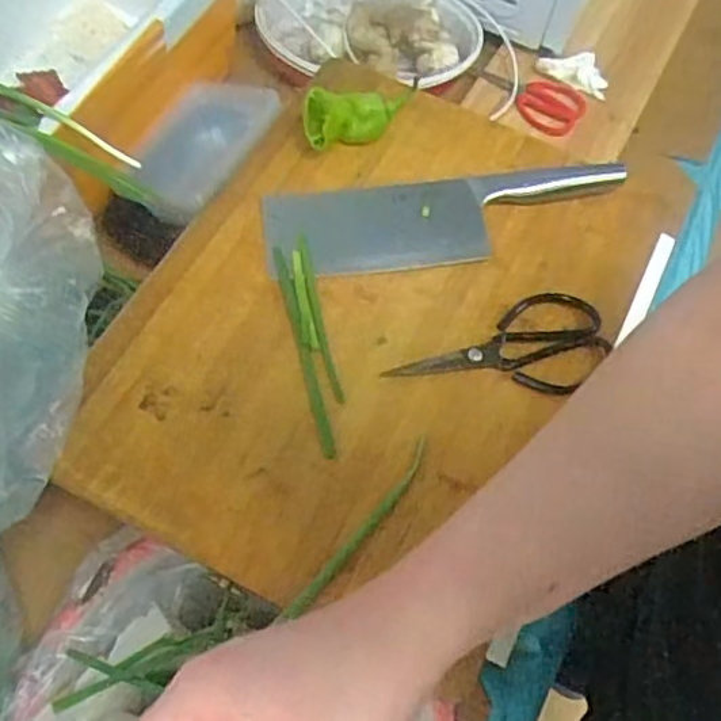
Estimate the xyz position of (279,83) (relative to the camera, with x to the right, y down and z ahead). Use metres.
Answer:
(-0.101, -0.347, 0.957)

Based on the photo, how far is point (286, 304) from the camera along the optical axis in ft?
1.971

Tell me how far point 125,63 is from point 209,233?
234 mm

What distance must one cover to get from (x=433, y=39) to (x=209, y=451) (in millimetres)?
621

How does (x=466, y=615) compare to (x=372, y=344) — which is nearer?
(x=466, y=615)

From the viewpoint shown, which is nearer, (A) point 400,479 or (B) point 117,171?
(A) point 400,479

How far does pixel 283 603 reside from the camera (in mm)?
496

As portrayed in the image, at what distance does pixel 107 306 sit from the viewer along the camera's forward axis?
2.413 ft

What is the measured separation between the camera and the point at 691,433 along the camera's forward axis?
0.305 m

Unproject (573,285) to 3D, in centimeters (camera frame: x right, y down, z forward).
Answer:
(17.9, -6.3, 64.0)

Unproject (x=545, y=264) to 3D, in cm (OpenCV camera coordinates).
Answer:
(15.5, -8.0, 63.9)

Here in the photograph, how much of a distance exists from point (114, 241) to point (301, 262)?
25.0 centimetres

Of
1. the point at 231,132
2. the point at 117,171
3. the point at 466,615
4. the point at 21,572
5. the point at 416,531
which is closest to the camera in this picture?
the point at 466,615

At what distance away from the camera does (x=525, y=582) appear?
0.946ft

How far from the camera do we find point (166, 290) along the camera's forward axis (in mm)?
603

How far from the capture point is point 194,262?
615 mm

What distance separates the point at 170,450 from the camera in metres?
0.538

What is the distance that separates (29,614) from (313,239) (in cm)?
36.6

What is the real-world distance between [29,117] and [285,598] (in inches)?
17.58

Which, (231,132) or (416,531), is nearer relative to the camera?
(416,531)

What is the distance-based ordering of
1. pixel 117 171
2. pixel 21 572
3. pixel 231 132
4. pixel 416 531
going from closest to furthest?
pixel 416 531
pixel 21 572
pixel 117 171
pixel 231 132

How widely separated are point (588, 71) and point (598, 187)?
0.374 meters

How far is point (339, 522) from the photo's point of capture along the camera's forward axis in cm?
52.2
